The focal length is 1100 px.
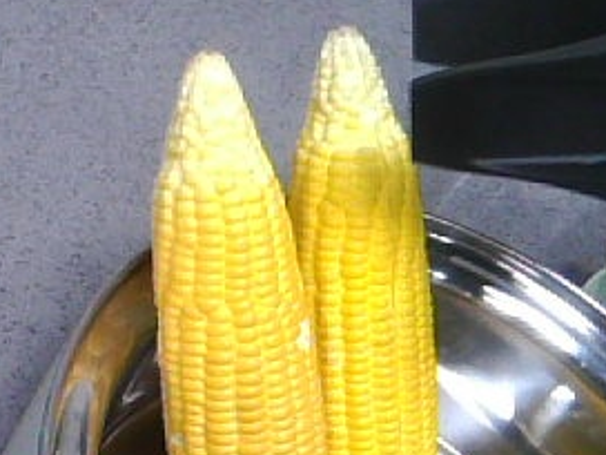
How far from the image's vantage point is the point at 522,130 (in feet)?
0.875

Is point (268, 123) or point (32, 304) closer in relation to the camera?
point (32, 304)

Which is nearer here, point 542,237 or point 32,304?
point 32,304

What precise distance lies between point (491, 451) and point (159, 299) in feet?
0.517

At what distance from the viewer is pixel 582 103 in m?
0.261

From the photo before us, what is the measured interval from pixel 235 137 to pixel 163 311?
5.4 cm

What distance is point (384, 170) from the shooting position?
324 millimetres

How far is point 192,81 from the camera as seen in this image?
29.9cm

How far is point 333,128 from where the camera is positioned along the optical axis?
323 mm

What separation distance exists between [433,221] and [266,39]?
28.3 centimetres

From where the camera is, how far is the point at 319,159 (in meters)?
0.324

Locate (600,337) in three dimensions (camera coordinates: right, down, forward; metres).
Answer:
(0.100, 0.038, 0.390)

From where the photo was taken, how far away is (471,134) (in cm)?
27.1

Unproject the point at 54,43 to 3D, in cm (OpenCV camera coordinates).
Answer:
(-12.7, -9.5, 56.5)

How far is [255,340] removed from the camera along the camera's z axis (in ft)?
1.003

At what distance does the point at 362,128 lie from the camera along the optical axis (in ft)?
1.054

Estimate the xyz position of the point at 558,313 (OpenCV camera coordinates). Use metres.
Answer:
(0.086, 0.030, 0.390)

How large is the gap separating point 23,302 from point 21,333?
1.6 cm

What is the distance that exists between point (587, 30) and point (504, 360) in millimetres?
127

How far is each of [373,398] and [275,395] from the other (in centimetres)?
3.7
